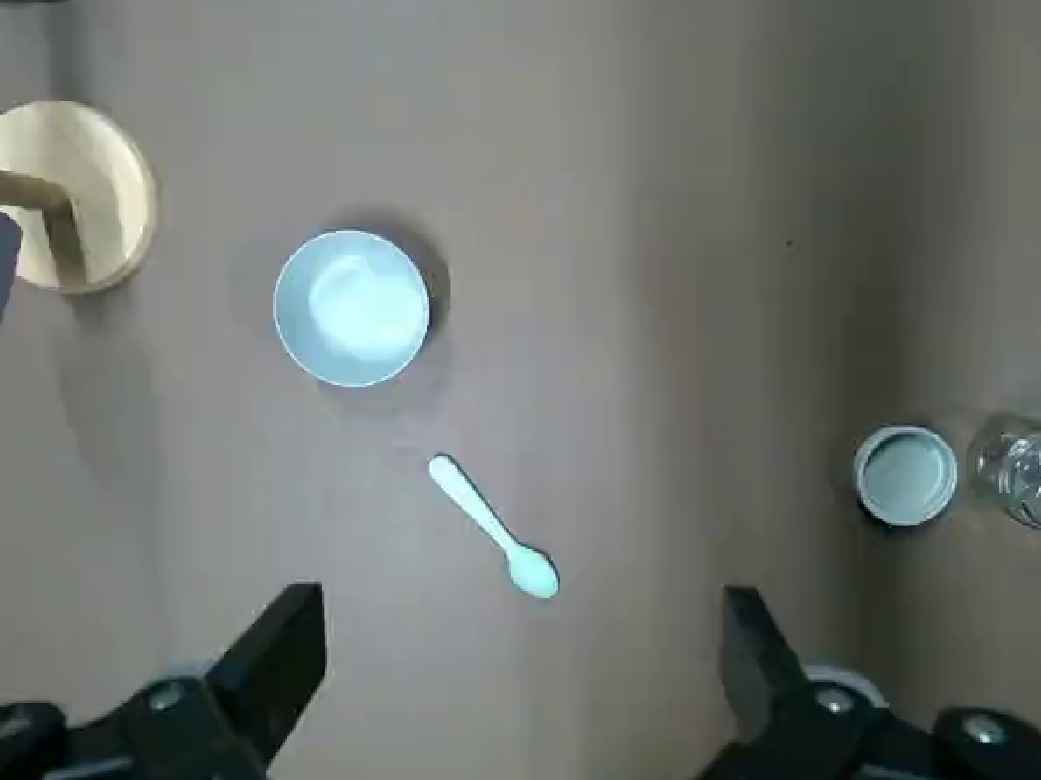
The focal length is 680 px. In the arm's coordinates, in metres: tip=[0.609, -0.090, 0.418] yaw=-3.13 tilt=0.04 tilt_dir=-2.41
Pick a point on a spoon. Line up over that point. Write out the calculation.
Spoon: pixel (494, 530)
Where the gripper would land: (548, 385)
Error right in the image ≈ -0.047 m
Error up in the image ≈ -0.126 m
Image right, in the arm's axes = (cos(yaw), sin(yaw)) = (cos(-3.13), sin(-3.13)) = (-1.000, -0.012)
Image up, in the arm's axes = (-sin(yaw), cos(yaw)) = (0.012, -1.000)
Move = error right × image right + error up × image up = -0.047 × (-1.000, -0.012) + (-0.126) × (0.012, -1.000) = (0.045, 0.127) m
Target = tip + move = (0.609, -0.090) + (0.045, 0.127) = (0.654, 0.037) m
Distance to move = √(0.045² + 0.127²) = 0.135 m
Already lined up (within 0.02 m)? 0.135 ≥ 0.02, so no
